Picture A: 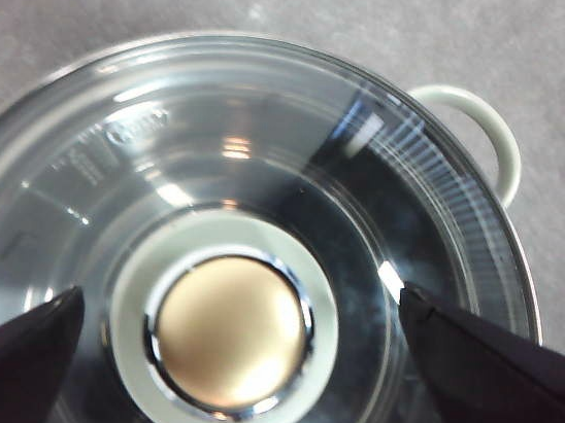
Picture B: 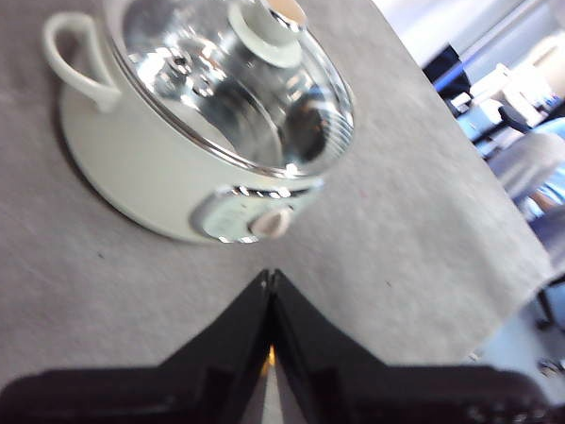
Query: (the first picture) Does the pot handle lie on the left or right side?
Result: right
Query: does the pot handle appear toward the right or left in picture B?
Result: left
